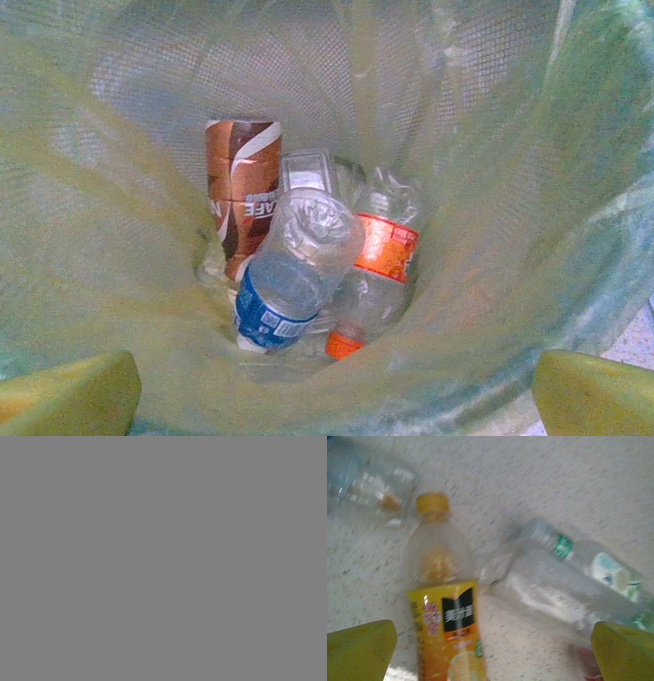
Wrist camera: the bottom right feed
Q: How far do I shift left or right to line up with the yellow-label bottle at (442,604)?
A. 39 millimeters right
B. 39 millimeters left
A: B
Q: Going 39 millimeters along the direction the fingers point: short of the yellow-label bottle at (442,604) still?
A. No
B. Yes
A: B
